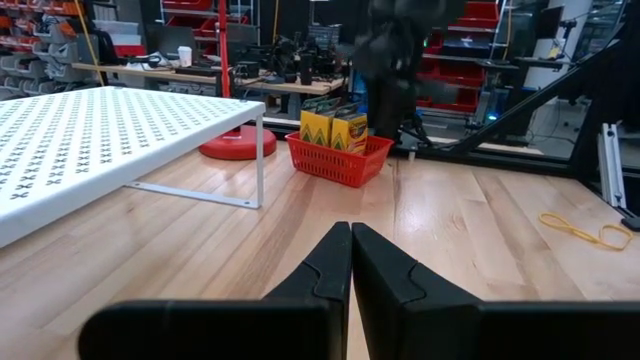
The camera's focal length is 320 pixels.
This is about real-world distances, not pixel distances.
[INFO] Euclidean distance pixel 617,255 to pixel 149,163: 19.5 inches.
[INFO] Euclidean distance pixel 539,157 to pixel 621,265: 13.0 inches.
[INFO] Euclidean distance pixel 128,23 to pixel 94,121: 99.5 inches.
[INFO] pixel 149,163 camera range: 8.2 inches.
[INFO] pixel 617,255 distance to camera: 14.8 inches.
